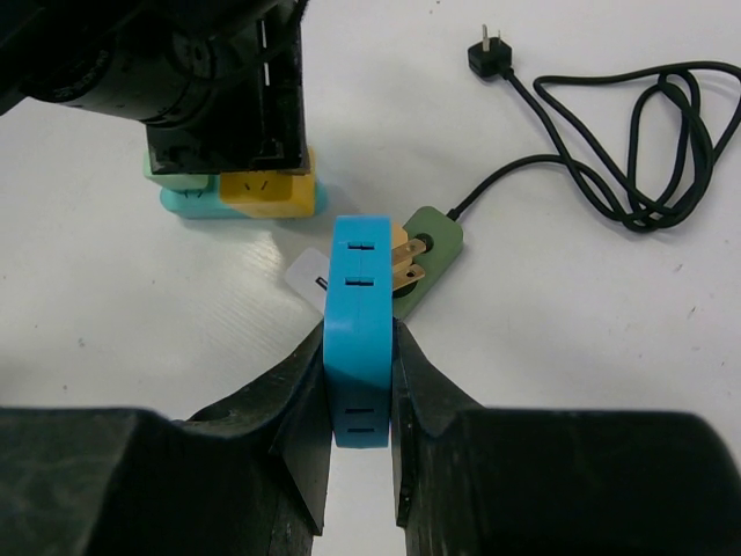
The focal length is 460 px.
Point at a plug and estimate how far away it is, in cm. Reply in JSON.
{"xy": [490, 57], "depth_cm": 42.4}
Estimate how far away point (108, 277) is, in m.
0.43
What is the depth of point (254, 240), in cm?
42.4
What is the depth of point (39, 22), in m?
0.14
